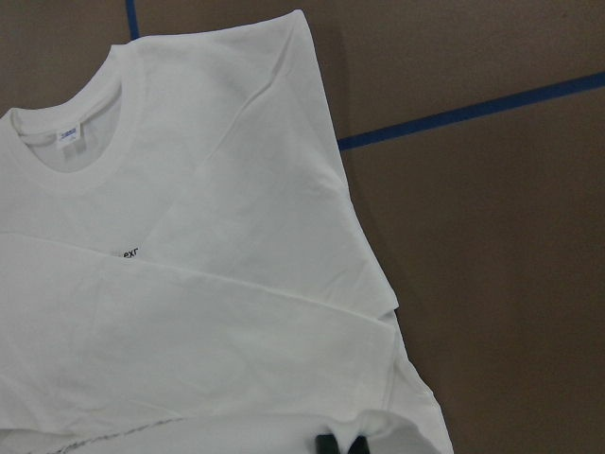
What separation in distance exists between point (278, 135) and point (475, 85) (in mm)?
164

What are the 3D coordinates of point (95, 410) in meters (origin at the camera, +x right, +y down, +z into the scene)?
(-0.211, 0.188, 0.444)

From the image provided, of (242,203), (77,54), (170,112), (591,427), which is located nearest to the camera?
(591,427)

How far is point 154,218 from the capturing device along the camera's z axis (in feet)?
1.391

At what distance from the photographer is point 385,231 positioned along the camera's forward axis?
356 mm

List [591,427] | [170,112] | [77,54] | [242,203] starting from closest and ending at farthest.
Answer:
1. [591,427]
2. [242,203]
3. [170,112]
4. [77,54]

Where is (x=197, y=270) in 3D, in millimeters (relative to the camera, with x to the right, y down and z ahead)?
(-99, 42, 407)

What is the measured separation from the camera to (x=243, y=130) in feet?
1.297

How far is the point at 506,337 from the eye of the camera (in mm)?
327

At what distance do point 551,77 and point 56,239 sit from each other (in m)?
0.483

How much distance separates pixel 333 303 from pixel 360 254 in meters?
0.047

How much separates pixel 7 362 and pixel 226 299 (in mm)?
287

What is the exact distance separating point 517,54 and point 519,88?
0.084 feet

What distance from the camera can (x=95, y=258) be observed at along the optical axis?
1.461ft

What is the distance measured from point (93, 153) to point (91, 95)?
0.061 metres

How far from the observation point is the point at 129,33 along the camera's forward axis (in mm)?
439

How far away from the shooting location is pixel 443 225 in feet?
1.121

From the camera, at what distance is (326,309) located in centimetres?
36.6

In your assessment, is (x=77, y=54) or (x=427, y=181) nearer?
(x=427, y=181)

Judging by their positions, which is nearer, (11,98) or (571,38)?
(571,38)

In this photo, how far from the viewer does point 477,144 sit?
0.335 metres

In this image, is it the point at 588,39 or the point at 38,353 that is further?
the point at 38,353

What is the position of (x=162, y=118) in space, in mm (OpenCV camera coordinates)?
(-137, -104, 424)
